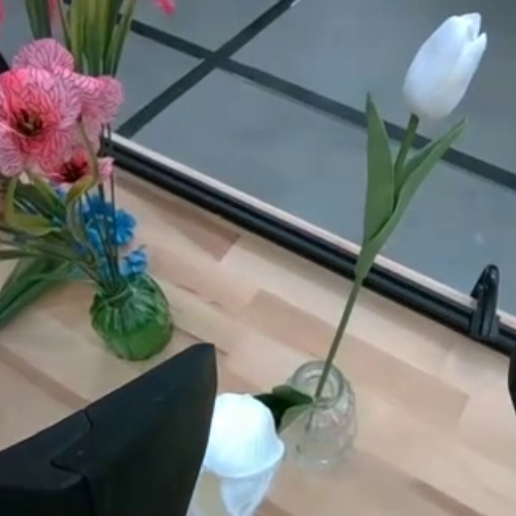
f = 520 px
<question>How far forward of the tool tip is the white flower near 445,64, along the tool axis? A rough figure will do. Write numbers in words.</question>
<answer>Fourteen centimetres.</answer>
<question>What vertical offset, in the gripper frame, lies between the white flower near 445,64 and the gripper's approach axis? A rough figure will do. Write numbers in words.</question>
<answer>Six centimetres up.</answer>
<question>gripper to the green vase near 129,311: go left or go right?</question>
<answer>Left.</answer>
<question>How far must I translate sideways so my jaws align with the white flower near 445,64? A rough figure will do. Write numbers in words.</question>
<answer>Four centimetres to the right.</answer>
